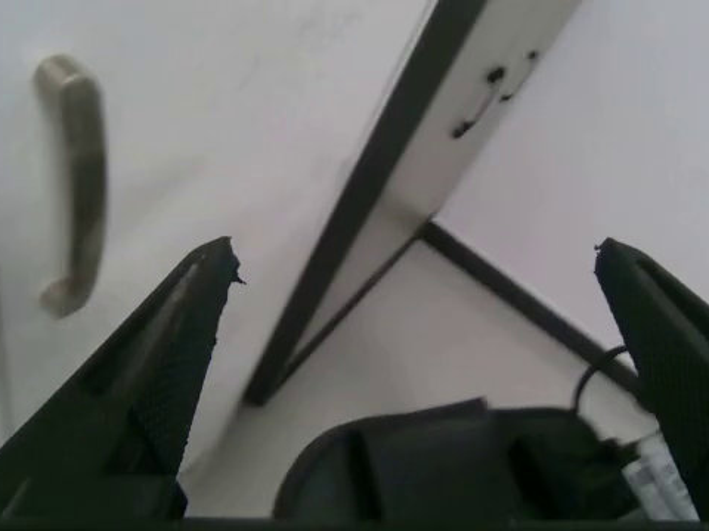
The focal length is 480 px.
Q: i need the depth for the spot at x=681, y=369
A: Somewhere near 8.8 cm.
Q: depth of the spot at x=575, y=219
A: Its depth is about 82.6 cm.
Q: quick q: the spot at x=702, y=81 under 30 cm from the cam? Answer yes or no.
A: no
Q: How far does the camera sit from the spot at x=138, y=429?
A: Depth: 7.9 cm.
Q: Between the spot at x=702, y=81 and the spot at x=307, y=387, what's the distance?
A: 70.0 cm
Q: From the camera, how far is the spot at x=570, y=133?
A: I'd say 76.8 cm.
